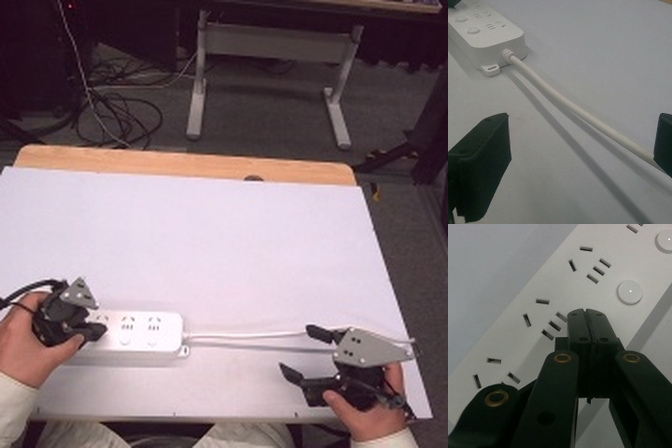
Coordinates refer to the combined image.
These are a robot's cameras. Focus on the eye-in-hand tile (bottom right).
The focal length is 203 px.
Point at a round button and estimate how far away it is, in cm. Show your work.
Location: (629, 292)
Opposite edges: (617, 292), (642, 292)
Apparent span = 642 - 617 = 25 px
Physical span ≈ 1.5 cm
Depth = focal length · physical span / apparent span = 203 · 1.5 / 25 = 12.2 cm
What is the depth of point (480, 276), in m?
0.151
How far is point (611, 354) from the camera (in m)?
0.082
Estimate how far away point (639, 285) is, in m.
0.120
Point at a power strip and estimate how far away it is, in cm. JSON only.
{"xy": [578, 289], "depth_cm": 11.9}
